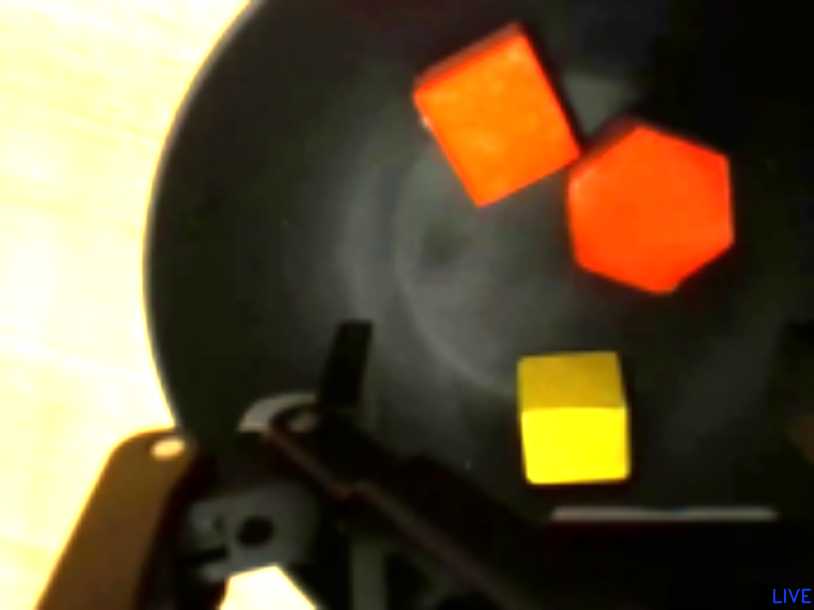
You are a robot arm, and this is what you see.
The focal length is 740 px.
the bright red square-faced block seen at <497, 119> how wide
2.8 cm.
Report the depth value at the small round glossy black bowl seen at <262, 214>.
16.3 cm.
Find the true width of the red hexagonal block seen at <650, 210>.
4.0 cm.
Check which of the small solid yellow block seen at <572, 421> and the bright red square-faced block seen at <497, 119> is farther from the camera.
The small solid yellow block.
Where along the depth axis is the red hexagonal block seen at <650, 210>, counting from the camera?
17.1 cm.
